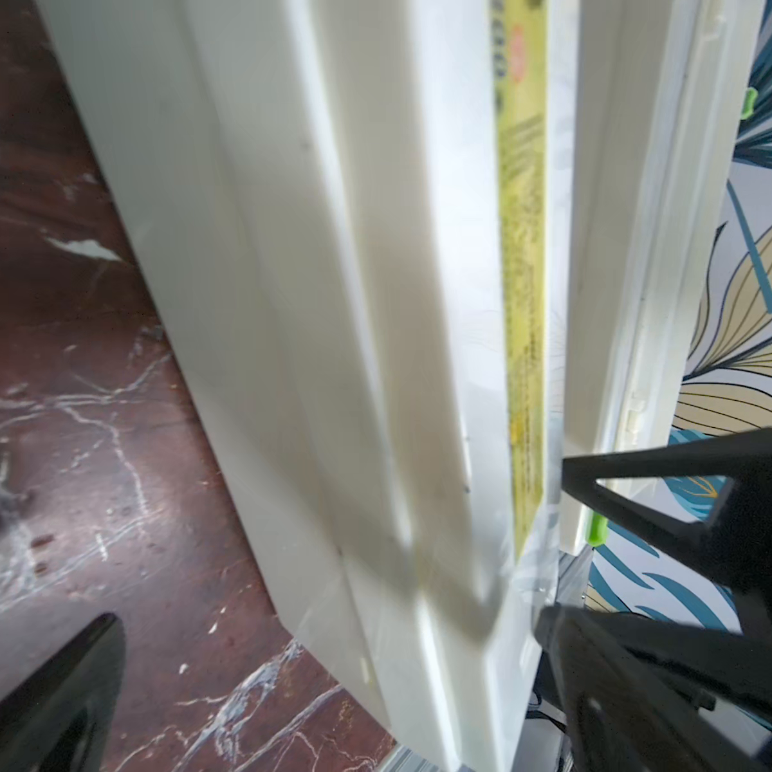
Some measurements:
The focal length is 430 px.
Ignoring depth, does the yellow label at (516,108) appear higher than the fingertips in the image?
Yes.

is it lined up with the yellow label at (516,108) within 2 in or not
No

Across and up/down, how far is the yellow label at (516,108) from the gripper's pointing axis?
The gripper should go 3.0 cm to the right and 9.4 cm up.

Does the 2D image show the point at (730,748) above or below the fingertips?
In the 2D image, the point at (730,748) is below the fingertips.

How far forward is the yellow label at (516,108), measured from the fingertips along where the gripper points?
That'd be 2.2 cm.

